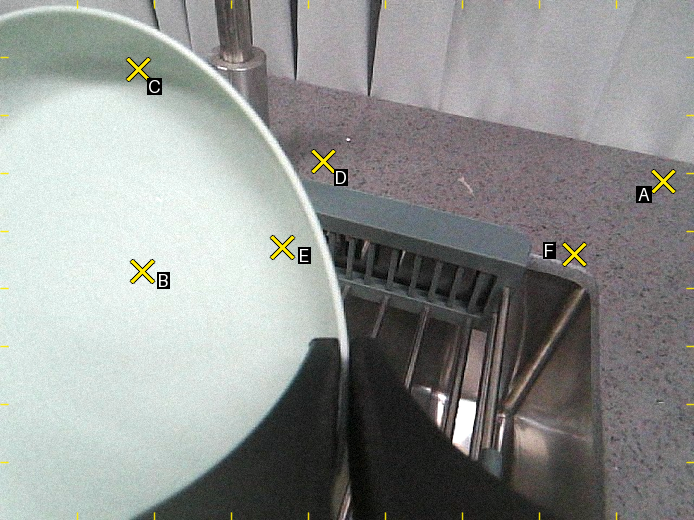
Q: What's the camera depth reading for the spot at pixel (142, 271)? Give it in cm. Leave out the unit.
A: 16.0
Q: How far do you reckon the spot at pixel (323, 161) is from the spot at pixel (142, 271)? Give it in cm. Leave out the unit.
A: 33.1
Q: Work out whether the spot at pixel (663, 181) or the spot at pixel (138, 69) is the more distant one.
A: spot at pixel (663, 181)
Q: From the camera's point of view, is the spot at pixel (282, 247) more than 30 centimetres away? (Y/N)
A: N
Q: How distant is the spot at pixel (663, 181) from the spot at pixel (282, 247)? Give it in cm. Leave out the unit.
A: 45.0
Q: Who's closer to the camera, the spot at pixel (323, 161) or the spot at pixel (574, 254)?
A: spot at pixel (574, 254)
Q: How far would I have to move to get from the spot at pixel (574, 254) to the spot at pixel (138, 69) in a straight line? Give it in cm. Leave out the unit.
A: 34.8
